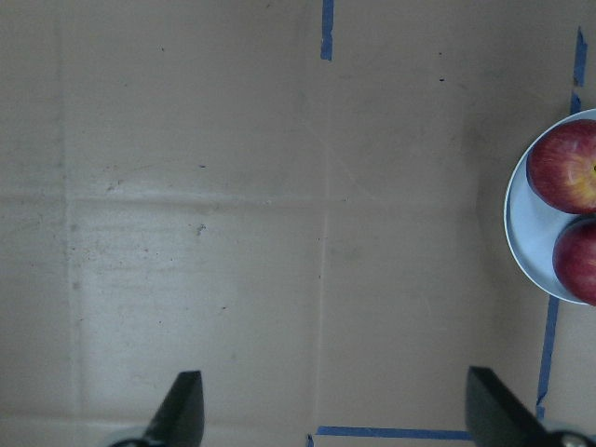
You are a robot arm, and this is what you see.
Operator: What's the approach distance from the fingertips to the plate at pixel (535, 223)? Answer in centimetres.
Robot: Approx. 26 centimetres
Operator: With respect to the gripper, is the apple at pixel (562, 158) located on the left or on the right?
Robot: Right
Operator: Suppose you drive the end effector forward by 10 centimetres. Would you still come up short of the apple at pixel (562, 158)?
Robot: Yep
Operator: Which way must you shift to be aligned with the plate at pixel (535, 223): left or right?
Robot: Right
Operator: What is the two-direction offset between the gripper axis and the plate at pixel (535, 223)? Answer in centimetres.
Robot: 21 centimetres right; 3 centimetres up
